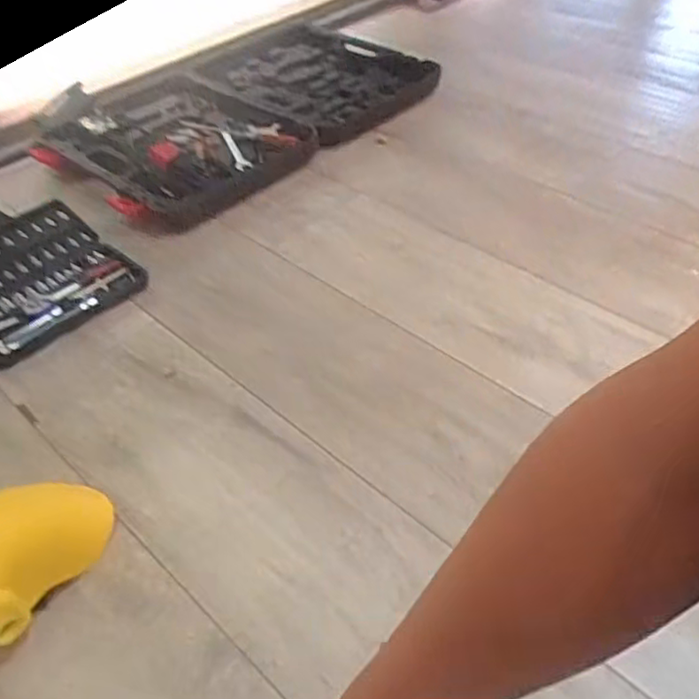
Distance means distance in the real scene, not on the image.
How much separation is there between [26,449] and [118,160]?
0.518 metres

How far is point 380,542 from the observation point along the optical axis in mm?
659

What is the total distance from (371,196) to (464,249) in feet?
0.594

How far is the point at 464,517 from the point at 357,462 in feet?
0.417

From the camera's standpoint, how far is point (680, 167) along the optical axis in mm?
1113

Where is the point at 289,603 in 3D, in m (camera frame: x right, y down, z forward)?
(-0.054, 0.229, 0.623)

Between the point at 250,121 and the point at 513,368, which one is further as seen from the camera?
the point at 250,121

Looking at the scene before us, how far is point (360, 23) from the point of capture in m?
1.420

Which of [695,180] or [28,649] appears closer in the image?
[28,649]

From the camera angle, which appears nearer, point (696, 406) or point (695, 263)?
point (696, 406)

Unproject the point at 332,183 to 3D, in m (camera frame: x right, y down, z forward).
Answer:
(-0.028, -0.265, 1.104)

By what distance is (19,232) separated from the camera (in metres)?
0.985

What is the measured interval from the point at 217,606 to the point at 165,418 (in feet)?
0.808

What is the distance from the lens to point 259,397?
0.795 meters

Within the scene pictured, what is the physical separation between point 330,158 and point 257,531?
71.1cm

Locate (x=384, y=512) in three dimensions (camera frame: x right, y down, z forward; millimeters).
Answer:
(35, 161, 683)

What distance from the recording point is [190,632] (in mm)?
607

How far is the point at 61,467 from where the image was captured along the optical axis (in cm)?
74.6

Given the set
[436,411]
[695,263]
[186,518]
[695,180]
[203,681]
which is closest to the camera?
[203,681]

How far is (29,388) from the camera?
0.816 m

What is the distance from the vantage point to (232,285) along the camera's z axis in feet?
3.085

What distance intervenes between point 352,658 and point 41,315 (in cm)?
58.3

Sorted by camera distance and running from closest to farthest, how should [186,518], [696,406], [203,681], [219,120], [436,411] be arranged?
[696,406] → [203,681] → [186,518] → [436,411] → [219,120]
